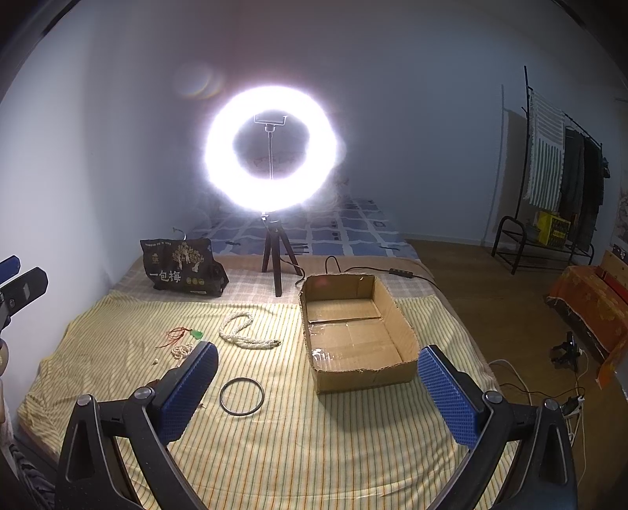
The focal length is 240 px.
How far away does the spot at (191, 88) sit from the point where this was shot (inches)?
32.7
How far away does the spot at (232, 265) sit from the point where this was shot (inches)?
28.0
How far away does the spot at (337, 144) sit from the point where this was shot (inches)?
61.9
